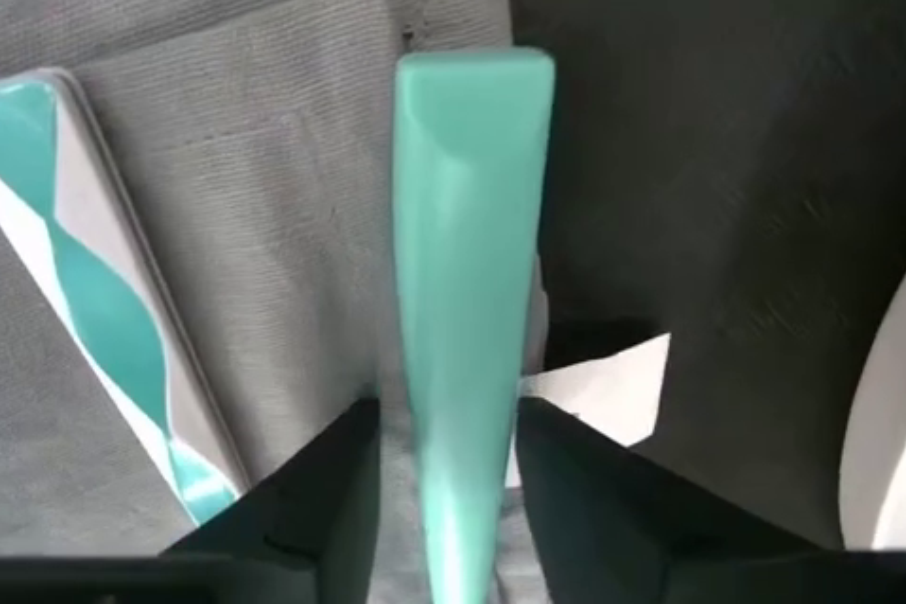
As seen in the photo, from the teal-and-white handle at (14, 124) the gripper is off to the right.
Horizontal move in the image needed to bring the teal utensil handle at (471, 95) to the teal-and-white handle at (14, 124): left.
